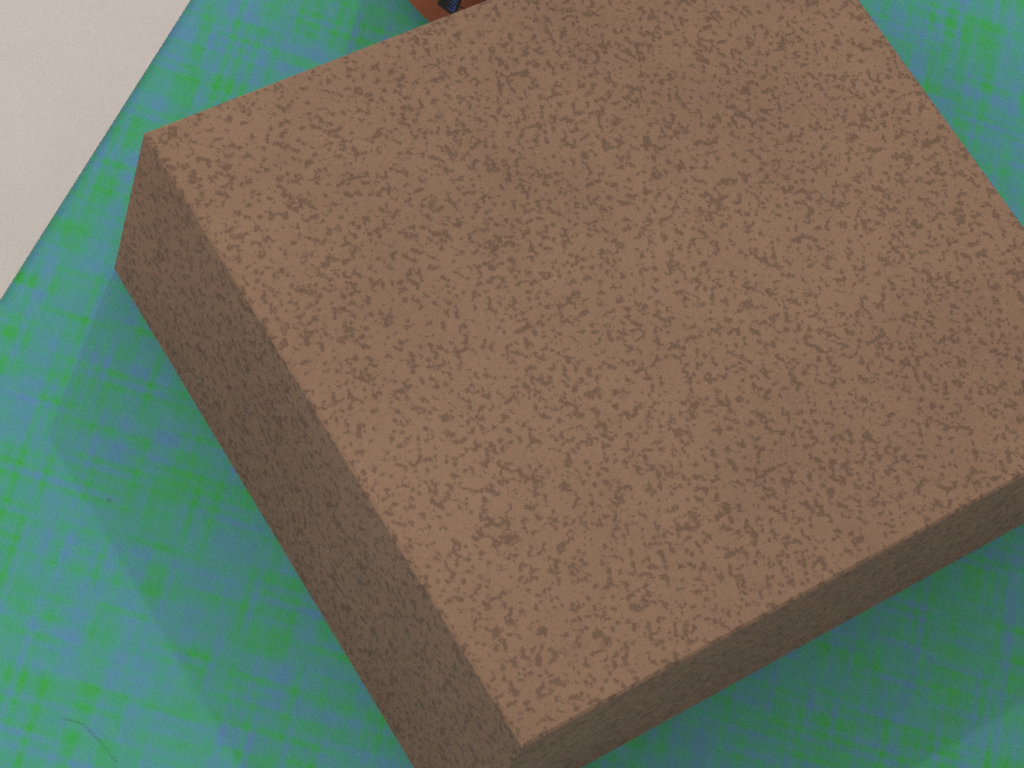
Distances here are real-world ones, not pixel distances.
(1) Please give distance of the spot at pixel (893, 525) from the spot at pixel (611, 540). Use a full sentence.
Solution: Measured in 3D, the distance from the spot at pixel (893, 525) to the spot at pixel (611, 540) is 81 millimetres.
(2) Based on this photo, what's the distance between the spot at pixel (578, 341) and the spot at pixel (896, 173)? Use a full sentence.
Solution: The distance from the spot at pixel (578, 341) to the spot at pixel (896, 173) is 119 millimetres.
(3) I'd like the distance from the camera to the spot at pixel (114, 495). Use a full sentence.
Solution: In this image, the depth of the spot at pixel (114, 495) is roughly 737 millimetres.
(4) please estimate depth for the spot at pixel (340, 199)
Use a full sentence.
Solution: From the lens, the spot at pixel (340, 199) is about 708 millimetres away.
(5) How far off is the spot at pixel (611, 540) from whoever took this picture? Use a full sentence.
Solution: The camera depth at the spot at pixel (611, 540) is 681 millimetres.
(6) Estimate the camera's range to the spot at pixel (896, 173). Use a full sentence.
Solution: The estimated depth of the spot at pixel (896, 173) from the camera is 758 millimetres.
